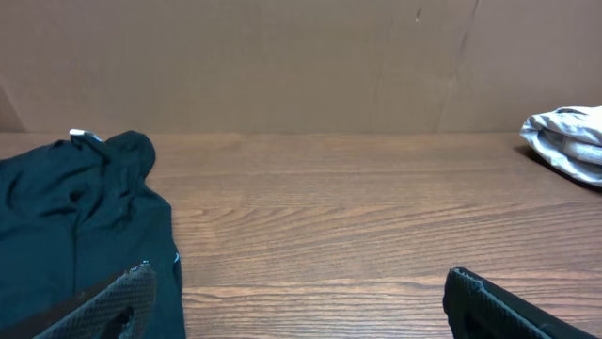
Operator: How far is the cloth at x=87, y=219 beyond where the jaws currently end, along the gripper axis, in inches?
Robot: Looks like 7.2 in.
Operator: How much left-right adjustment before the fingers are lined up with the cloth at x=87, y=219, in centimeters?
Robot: Roughly 21.8 cm to the left.
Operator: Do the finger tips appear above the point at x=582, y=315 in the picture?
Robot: Yes.
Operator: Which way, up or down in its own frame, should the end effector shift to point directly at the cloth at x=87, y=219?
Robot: It's down.
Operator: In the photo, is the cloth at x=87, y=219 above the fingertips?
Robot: Yes.
